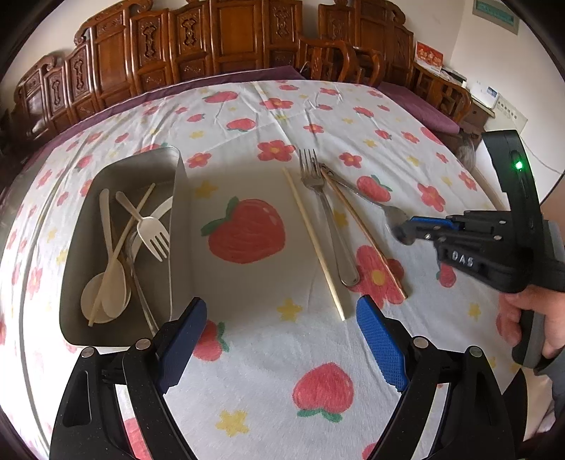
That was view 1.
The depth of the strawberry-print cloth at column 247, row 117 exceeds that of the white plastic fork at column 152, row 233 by 6.7 inches.
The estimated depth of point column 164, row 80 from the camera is 30.8 inches.
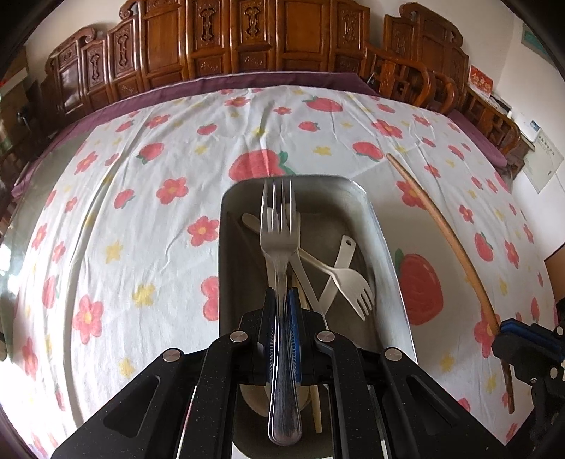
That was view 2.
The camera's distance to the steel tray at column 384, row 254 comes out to 5.8 inches.
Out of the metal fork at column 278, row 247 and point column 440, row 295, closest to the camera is the metal fork at column 278, row 247.
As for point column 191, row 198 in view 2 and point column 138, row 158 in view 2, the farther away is point column 138, row 158 in view 2.
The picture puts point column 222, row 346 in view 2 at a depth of 2.9 inches.
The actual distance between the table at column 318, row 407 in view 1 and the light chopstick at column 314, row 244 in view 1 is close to 5.8 inches.
